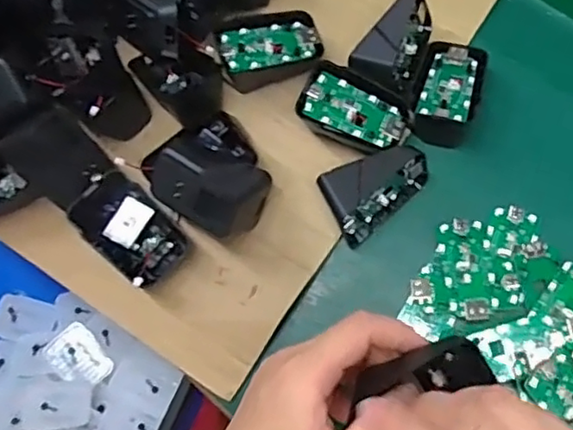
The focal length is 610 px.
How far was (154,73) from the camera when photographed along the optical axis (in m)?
0.460

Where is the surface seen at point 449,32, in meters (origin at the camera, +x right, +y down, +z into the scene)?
(0.118, -0.131, 0.421)

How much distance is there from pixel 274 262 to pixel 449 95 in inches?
6.16

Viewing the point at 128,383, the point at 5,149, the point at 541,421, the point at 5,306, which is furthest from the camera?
the point at 5,306

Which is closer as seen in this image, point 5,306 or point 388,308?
point 388,308

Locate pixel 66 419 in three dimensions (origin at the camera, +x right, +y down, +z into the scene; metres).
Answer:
(-0.208, 0.199, 0.661)

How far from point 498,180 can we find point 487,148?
24 millimetres

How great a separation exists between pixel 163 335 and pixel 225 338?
43 millimetres

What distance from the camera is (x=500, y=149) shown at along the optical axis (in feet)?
1.287

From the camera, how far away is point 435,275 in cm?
36.9

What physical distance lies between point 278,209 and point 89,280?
13.4 centimetres

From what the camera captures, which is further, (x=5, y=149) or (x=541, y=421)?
(x=5, y=149)

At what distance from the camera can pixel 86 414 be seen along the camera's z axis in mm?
658

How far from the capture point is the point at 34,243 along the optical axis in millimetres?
454

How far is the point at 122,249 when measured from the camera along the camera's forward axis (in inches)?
16.16

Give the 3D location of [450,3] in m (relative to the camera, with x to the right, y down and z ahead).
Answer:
(0.121, -0.155, 0.428)

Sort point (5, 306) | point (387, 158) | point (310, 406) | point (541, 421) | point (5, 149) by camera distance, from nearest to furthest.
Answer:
point (541, 421) → point (310, 406) → point (387, 158) → point (5, 149) → point (5, 306)

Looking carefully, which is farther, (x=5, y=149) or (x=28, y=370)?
(x=28, y=370)

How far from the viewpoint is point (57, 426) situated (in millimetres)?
662

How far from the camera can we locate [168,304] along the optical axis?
412 mm

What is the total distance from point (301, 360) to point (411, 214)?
0.493 feet

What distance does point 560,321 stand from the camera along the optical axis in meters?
0.343
